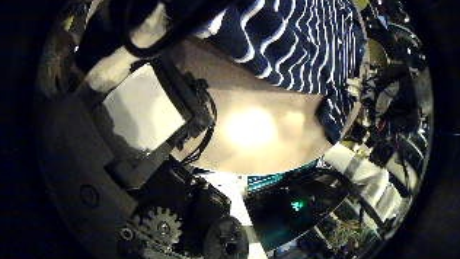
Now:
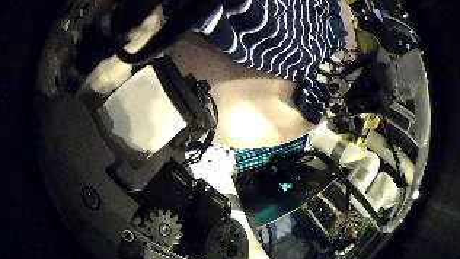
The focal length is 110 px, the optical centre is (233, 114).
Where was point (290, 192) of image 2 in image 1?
[301, 213]
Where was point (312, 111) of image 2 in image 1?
[335, 129]
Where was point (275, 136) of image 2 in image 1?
[297, 158]
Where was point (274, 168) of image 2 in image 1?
[286, 188]
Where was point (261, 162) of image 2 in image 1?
[273, 181]
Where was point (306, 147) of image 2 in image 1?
[318, 163]
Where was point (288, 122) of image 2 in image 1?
[312, 143]
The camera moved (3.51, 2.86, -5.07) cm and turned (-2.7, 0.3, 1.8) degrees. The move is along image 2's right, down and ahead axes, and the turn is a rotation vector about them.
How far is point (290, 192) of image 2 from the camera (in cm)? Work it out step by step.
In image 1: (301, 213)
Lens distortion: too large to triangulate
Estimated depth ≈ 29.8 cm
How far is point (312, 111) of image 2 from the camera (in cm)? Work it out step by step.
In image 1: (335, 129)
Lens distortion: too large to triangulate
Estimated depth ≈ 25.3 cm
